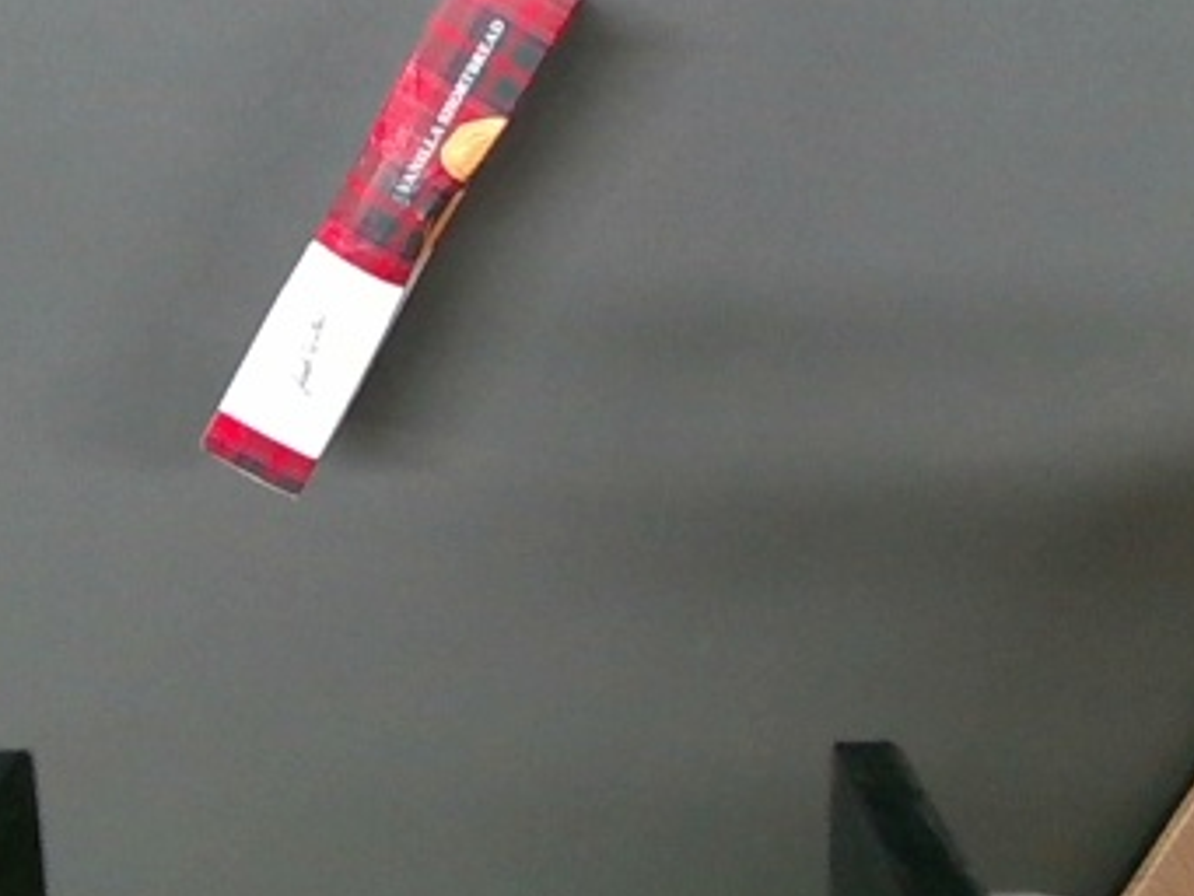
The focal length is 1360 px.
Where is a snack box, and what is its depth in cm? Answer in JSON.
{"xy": [397, 211], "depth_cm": 47.0}
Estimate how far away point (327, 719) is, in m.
0.610
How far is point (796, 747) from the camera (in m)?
0.625
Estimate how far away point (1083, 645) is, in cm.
60.7
